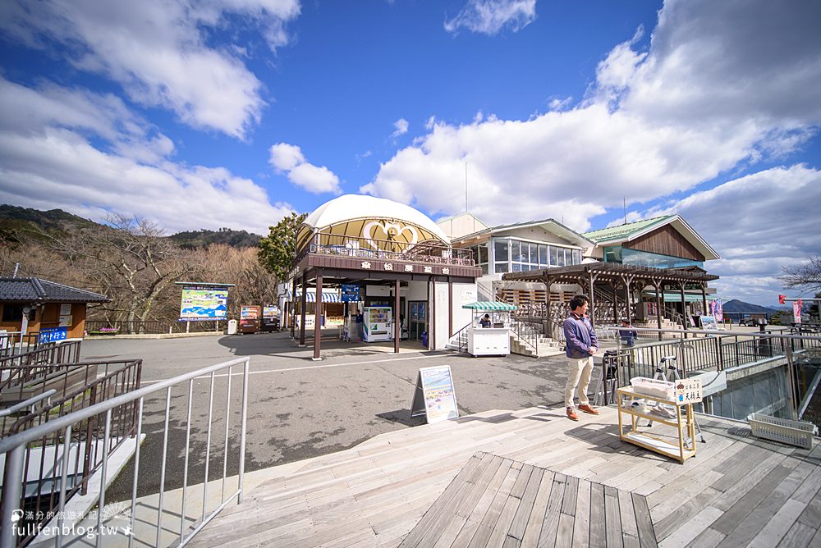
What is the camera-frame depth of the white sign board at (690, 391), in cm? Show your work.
Edge pixels: (675, 391), (702, 391)
True span across the line of sight ≈ 30.1 cm
Span in the image = 702 − 675 = 27 px
Focal length ≈ 310 px
Distance from the camera = focal length × true span / span in the image = 310 × 30.1 / 27 = 345.6 cm
